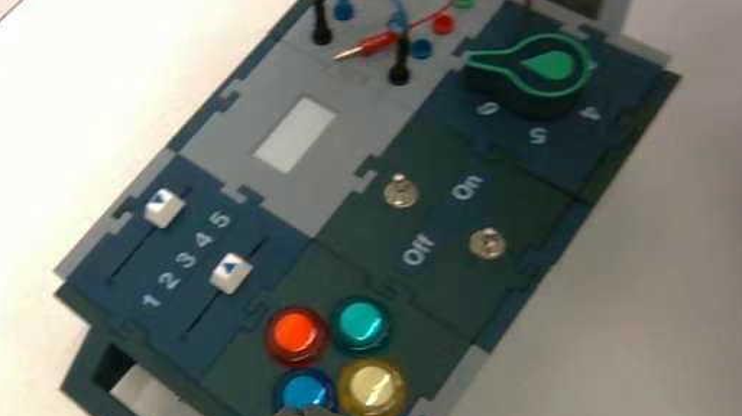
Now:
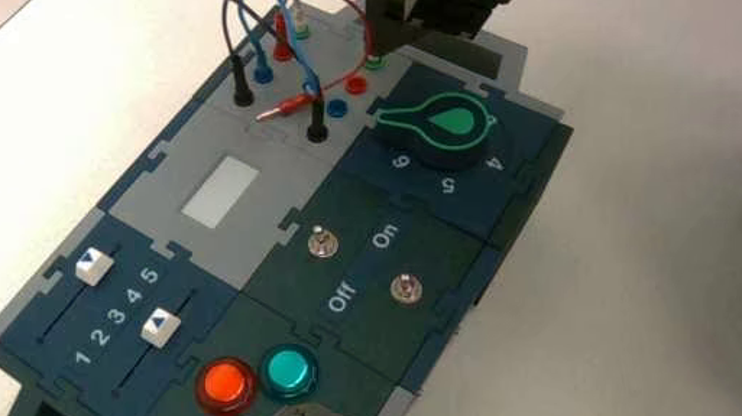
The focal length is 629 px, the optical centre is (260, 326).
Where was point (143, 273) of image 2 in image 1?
[214, 217]
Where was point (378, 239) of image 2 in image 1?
[458, 190]
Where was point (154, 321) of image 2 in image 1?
[224, 266]
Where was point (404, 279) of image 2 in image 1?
[485, 233]
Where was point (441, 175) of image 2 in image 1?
[531, 124]
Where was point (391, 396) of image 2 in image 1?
[465, 354]
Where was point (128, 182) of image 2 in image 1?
[199, 123]
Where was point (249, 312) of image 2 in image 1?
[321, 262]
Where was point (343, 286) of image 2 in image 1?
[420, 239]
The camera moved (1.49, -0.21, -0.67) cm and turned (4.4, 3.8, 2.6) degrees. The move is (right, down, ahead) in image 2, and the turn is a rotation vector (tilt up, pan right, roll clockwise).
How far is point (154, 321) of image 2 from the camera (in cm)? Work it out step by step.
Match in image 1: (224, 266)
Lens distortion: small
With the camera's turn undone = (224, 266) rotated by (-4.4, -3.8, -2.6) degrees = (181, 317)
Parallax in x = 181 − 154 = 27 px
Pixels from centre = 181 − 260 = -79 px
Depth = (focal length × move right − pixels from centre × move ahead) / parallax = (629 × 1.49 − (-79) × (-0.67)) / 27 = (937.21 − 52.93) / 27 = 884.28 / 27 = 32.8 cm
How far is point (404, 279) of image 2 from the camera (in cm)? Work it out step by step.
Match in image 1: (485, 233)
Lens distortion: small
With the camera's turn undone = (485, 233) rotated by (-4.4, -3.8, -2.6) degrees = (434, 274)
Parallax in x = 434 − 404 = 30 px
Pixels from centre = 434 − 260 = 174 px
Depth = (focal length × move right − pixels from centre × move ahead) / parallax = (629 × 1.49 − 174 × (-0.67)) / 30 = (937.21 − (-116.58)) / 30 = 1053.79 / 30 = 35.1 cm
